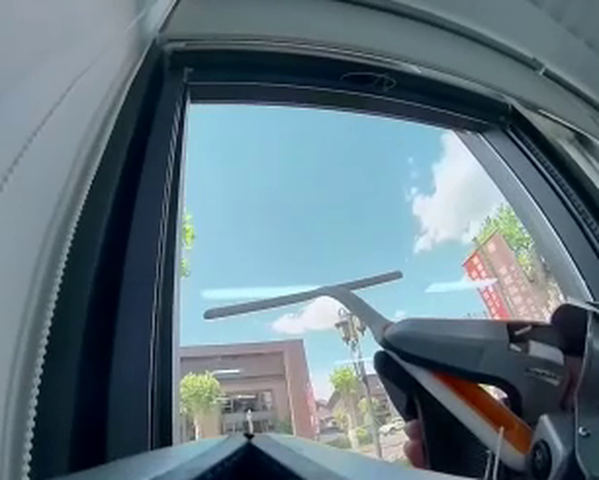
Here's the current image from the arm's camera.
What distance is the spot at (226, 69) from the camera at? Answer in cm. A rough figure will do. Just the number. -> 49
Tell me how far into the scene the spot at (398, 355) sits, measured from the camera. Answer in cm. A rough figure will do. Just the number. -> 16
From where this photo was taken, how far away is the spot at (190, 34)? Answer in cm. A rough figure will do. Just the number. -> 42
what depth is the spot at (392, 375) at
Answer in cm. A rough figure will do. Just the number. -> 16
